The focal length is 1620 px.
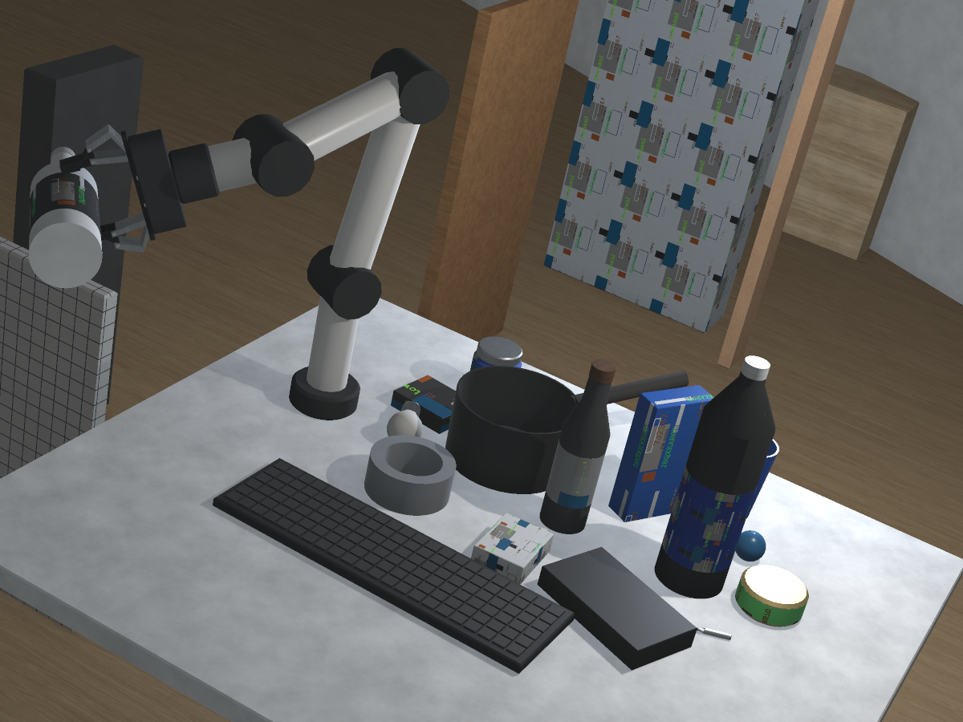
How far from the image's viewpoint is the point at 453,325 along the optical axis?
156.33 inches

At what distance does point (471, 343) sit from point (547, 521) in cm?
46.6

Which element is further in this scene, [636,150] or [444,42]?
[444,42]

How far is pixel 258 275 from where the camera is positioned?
4285 millimetres

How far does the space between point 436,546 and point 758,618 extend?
398 mm

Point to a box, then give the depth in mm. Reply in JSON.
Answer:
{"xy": [657, 452], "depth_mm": 2057}

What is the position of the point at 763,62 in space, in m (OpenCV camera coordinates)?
(0.724, -0.765, 4.162)

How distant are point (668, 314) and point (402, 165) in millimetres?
2583

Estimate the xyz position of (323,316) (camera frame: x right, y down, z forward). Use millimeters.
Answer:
(-206, -58, 2121)

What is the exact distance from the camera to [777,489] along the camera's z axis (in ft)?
7.37

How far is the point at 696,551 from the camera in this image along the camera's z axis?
76.76 inches

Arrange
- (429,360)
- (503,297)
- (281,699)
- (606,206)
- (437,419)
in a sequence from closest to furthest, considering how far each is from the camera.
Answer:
(281,699), (437,419), (429,360), (503,297), (606,206)

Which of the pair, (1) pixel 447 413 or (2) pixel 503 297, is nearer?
(1) pixel 447 413

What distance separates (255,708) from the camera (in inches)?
65.31

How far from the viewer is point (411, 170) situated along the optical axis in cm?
512.0

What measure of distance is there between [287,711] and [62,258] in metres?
0.53

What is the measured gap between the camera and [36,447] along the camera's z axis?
9.169ft

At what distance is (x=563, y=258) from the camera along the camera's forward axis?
15.253ft
